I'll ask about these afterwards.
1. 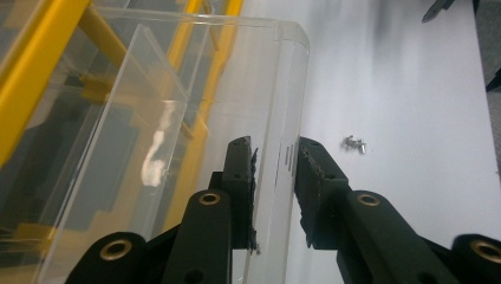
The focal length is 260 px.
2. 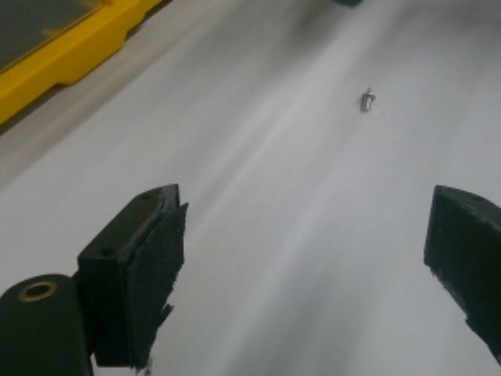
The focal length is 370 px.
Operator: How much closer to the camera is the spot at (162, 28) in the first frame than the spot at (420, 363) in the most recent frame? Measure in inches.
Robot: 2.2
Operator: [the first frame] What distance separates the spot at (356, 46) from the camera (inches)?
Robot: 13.6
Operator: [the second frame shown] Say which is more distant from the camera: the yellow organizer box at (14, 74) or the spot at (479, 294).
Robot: yellow organizer box at (14, 74)
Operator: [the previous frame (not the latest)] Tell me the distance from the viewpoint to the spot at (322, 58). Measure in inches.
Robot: 13.5
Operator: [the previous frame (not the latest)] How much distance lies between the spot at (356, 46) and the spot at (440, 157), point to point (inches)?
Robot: 6.8
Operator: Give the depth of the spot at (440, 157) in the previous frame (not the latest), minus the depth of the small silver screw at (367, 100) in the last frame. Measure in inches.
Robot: 1.6
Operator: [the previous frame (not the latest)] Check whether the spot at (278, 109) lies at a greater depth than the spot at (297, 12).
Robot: No.
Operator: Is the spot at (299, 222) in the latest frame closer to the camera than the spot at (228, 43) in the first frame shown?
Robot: No.
